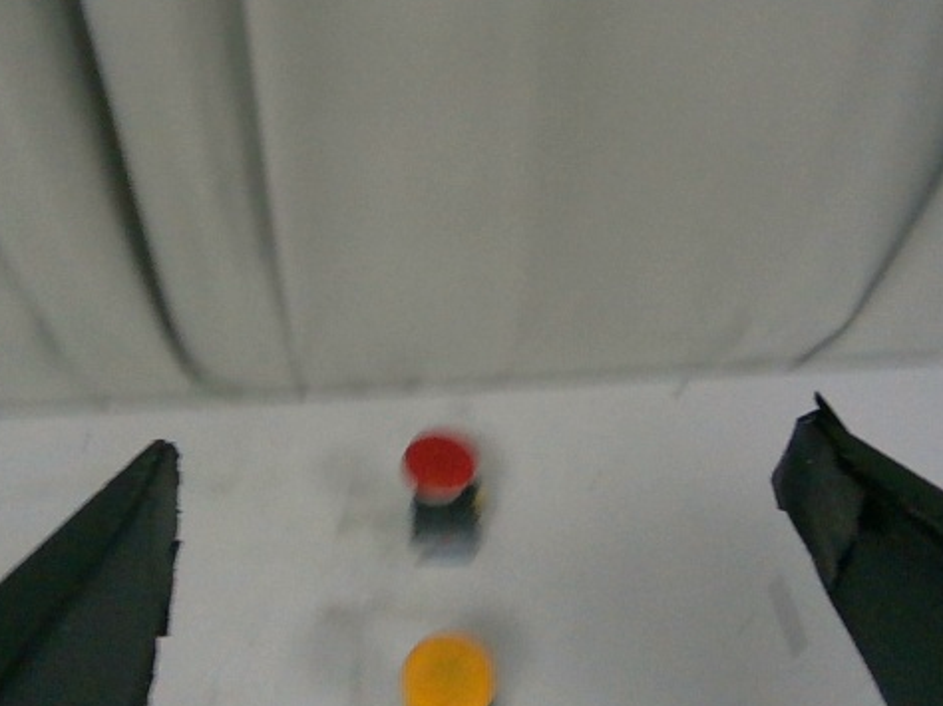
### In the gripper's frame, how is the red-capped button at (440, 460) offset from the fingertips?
right: 18 mm / down: 208 mm / forward: 214 mm

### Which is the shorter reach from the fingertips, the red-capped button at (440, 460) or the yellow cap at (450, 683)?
yellow cap

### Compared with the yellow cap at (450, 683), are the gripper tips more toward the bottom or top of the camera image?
top

